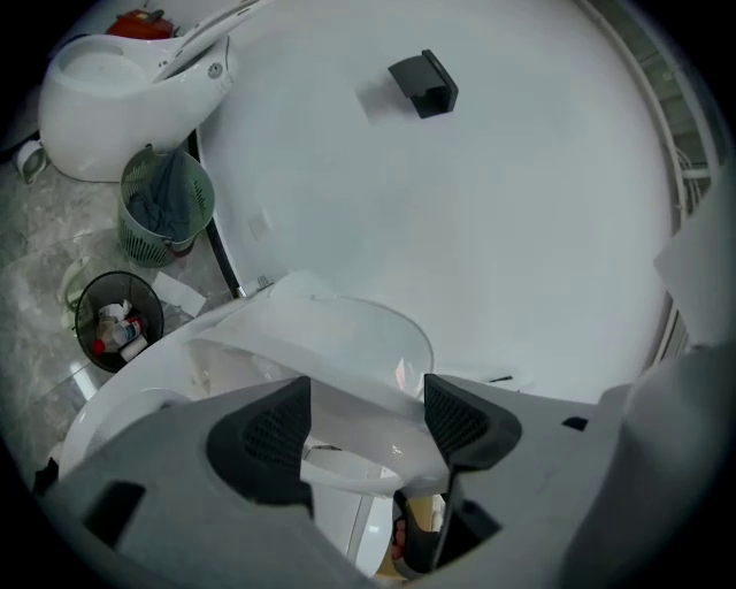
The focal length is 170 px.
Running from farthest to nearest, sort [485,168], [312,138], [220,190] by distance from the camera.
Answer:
[220,190], [312,138], [485,168]

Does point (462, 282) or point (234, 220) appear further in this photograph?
point (234, 220)

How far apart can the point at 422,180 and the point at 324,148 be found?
1.061 ft

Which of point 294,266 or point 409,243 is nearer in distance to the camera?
point 409,243

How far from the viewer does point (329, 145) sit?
44.3cm

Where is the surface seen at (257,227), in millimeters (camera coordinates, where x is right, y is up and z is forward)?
(-440, 263, 595)

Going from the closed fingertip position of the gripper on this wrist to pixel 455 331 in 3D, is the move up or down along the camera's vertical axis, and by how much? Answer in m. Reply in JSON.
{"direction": "down", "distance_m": 0.079}

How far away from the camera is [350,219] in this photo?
512 mm

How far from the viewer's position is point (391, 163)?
0.43 m

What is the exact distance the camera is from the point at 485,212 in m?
0.42

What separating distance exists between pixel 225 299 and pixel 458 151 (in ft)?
3.60

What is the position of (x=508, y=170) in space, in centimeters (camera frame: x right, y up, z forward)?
(40.6, 35.5, 35.7)

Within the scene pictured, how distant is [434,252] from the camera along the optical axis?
0.49 meters

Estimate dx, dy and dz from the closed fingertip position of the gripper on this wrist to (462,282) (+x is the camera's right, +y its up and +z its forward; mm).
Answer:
(283, 87, 387)

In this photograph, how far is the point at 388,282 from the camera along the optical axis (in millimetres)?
551

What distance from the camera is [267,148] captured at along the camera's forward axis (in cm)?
47.8

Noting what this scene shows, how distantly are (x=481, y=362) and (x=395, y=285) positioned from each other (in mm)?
450

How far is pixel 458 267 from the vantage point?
0.49 m

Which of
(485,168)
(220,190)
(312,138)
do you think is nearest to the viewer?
(485,168)

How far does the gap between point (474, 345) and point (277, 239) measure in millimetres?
818

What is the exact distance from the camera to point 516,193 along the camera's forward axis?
37.2 centimetres

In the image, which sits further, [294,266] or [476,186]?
[294,266]

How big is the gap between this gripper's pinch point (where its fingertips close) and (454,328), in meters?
0.53

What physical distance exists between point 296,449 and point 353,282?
52.7 cm

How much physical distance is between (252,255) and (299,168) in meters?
0.40

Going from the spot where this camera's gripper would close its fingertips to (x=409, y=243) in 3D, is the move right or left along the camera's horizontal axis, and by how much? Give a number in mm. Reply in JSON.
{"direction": "right", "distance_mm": 116}

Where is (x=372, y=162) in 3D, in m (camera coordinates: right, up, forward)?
(0.011, 0.385, 0.441)
